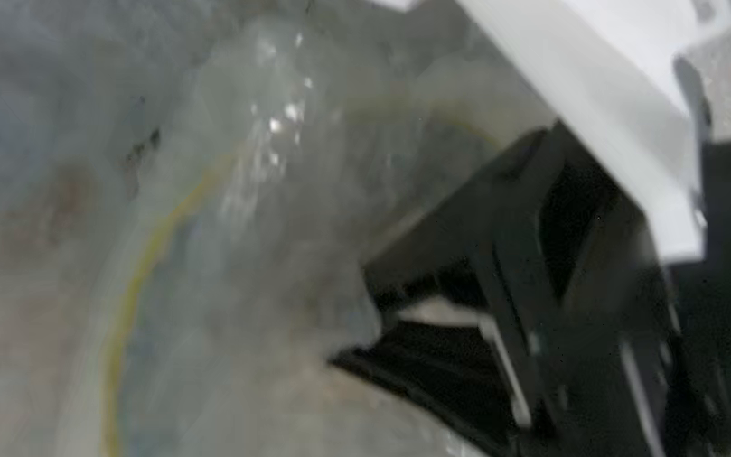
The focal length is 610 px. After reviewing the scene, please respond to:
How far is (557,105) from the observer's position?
3.52 inches

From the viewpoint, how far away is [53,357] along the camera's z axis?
0.599 ft

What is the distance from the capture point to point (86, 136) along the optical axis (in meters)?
0.18

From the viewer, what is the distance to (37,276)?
18.0 centimetres

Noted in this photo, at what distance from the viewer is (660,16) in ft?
0.30

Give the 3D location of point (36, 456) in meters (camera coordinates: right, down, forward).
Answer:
(-0.086, 0.057, 0.184)

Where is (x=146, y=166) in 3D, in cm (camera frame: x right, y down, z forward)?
(-6.1, -1.7, 18.4)

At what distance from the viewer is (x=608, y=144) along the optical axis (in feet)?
0.29

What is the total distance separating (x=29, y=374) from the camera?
18.1 cm

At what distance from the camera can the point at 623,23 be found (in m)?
0.09

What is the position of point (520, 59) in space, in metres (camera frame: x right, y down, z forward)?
(0.024, -0.025, 0.091)

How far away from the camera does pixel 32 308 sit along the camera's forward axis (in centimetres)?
18.0
